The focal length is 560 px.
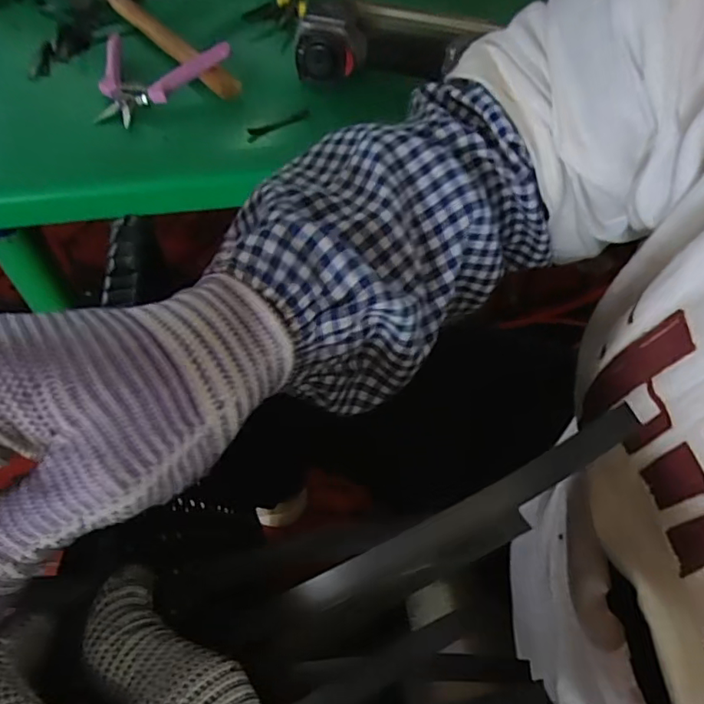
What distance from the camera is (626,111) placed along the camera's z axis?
0.230m

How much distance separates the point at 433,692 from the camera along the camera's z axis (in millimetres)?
185

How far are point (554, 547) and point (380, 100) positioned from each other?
1.512 feet

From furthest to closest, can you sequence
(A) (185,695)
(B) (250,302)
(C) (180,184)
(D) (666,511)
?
1. (C) (180,184)
2. (D) (666,511)
3. (B) (250,302)
4. (A) (185,695)

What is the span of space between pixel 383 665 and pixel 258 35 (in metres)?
0.655

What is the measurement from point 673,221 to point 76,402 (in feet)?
0.763

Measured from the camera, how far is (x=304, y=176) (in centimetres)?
25.4

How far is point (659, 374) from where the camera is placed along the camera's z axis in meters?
0.216

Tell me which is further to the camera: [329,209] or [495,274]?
[495,274]

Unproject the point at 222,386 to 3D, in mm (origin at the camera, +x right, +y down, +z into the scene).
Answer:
(-41, 11, 178)

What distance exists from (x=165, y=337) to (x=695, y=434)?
0.188 metres

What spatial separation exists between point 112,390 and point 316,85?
0.504m

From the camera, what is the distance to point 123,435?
15.6cm

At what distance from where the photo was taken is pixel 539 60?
0.839 ft

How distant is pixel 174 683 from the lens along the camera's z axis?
148mm

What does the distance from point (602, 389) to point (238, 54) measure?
544 millimetres

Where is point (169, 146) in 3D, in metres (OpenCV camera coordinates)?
(-0.177, -0.199, 0.540)

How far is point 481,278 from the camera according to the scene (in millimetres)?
270

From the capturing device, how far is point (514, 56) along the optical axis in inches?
10.44

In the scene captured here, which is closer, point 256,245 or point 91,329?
point 91,329

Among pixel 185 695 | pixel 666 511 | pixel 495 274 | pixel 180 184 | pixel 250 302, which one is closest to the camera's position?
pixel 185 695

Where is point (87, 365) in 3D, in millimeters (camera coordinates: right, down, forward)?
(-75, 4, 157)
